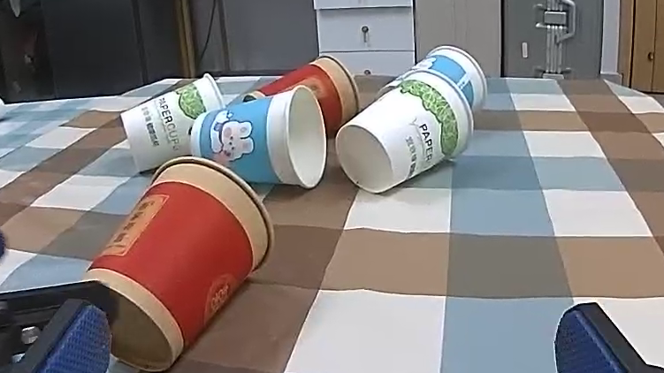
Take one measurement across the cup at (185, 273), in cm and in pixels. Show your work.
True span ≈ 5.8 cm
Edges: (124, 221), (223, 305)
Span in pixels = √((223 − 124)² + (305 − 221)²) = 130 px
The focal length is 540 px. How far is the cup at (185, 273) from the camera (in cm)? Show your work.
Distance from the camera = focal length × true span / span in pixels = 540 × 5.8 / 130 = 24.1 cm
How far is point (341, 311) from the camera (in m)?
0.260
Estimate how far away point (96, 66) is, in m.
2.117
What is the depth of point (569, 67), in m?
1.727
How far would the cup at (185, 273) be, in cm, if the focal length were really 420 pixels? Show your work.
Distance from the camera = focal length × true span / span in pixels = 420 × 5.8 / 130 = 18.7 cm
